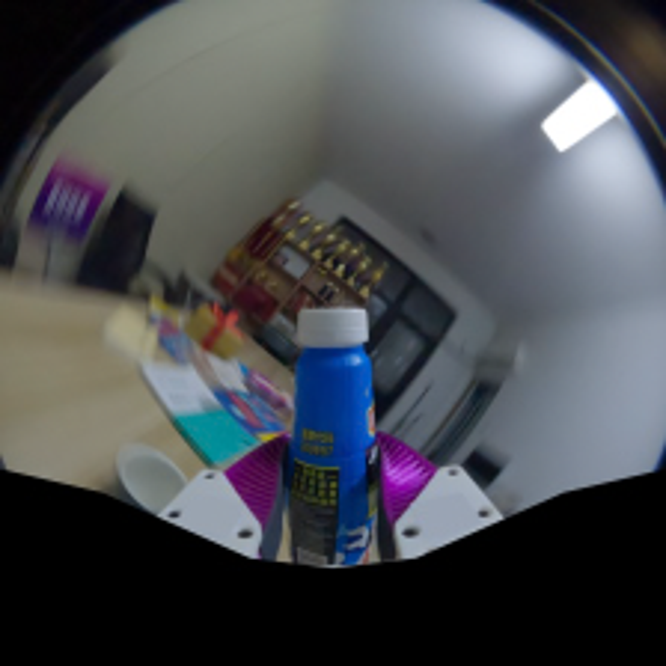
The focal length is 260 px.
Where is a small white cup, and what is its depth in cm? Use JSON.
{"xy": [150, 477], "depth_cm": 15.8}
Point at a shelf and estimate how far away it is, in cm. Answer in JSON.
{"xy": [298, 263], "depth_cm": 339.0}
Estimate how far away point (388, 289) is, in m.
3.630
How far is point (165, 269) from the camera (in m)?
2.127
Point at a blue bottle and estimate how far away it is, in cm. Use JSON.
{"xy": [331, 426], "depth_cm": 10.0}
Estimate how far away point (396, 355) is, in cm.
363.4
